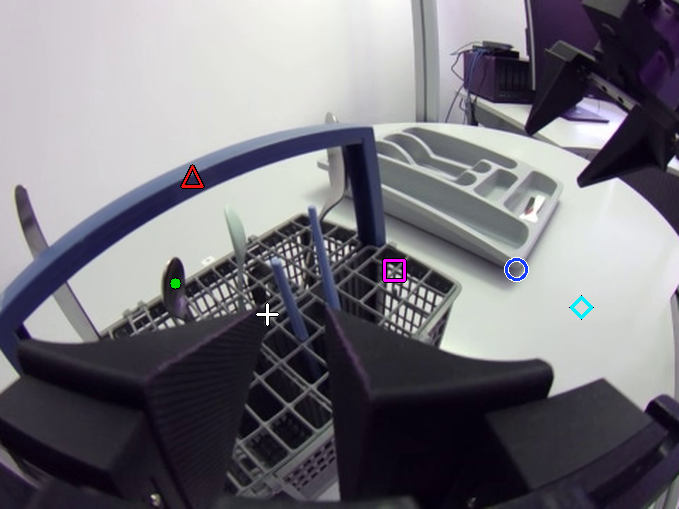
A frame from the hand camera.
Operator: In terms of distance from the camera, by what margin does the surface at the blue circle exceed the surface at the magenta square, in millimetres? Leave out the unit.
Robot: 163
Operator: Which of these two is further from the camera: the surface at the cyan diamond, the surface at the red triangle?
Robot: surface at the cyan diamond
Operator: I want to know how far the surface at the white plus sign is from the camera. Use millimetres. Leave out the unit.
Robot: 179
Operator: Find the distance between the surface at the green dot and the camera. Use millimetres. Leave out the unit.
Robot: 165
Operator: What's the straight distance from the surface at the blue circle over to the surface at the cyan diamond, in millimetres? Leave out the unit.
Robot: 102
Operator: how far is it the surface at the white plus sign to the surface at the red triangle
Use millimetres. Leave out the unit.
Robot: 98
